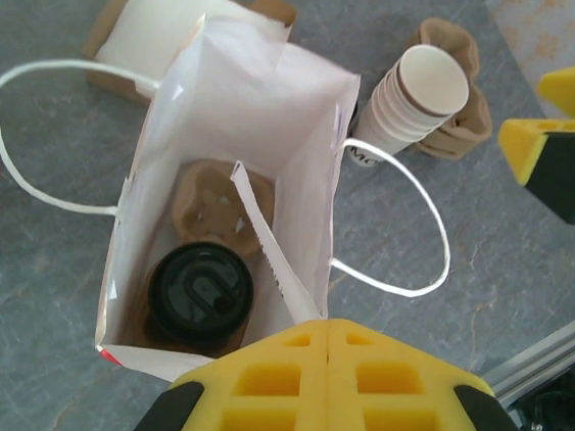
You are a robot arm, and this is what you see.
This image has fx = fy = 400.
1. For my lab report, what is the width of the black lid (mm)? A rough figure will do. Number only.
85
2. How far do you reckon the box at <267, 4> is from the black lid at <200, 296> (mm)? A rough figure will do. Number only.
430
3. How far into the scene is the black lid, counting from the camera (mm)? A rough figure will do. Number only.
337
